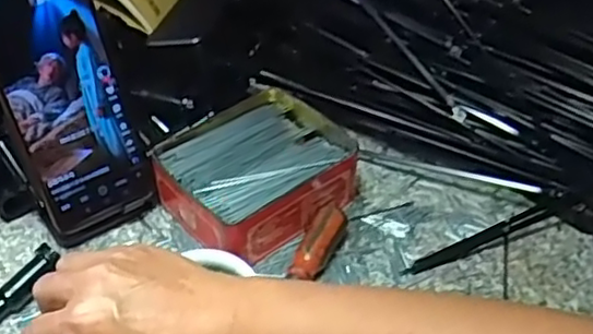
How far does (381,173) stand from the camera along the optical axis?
555 mm

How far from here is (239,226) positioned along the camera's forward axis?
453 mm

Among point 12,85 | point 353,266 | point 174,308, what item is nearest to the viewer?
point 174,308

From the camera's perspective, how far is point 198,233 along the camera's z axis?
0.478 metres

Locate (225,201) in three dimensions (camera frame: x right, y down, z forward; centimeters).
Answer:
(-4.9, 2.4, 47.7)

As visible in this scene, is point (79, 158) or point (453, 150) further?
point (453, 150)

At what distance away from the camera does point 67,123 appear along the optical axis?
459 mm

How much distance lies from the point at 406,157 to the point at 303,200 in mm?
121

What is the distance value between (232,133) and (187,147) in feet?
0.131

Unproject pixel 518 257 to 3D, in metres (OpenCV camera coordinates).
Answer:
(0.150, 0.063, 0.488)

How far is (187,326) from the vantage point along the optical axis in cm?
33.7

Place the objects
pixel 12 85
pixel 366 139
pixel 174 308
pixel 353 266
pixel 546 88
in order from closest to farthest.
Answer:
1. pixel 174 308
2. pixel 12 85
3. pixel 353 266
4. pixel 546 88
5. pixel 366 139

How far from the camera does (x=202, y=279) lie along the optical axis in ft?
1.167

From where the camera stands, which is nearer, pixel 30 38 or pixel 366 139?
pixel 30 38

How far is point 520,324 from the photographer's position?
1.061ft

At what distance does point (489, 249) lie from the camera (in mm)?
492

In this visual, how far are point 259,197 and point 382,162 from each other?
130 mm

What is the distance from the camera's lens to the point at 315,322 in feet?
1.082

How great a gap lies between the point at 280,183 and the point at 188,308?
158mm

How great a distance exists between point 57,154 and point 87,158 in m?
0.021

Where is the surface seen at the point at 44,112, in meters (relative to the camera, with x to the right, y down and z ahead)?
(-0.165, -0.035, 0.449)

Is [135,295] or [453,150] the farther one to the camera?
[453,150]

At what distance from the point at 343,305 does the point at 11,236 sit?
284 millimetres
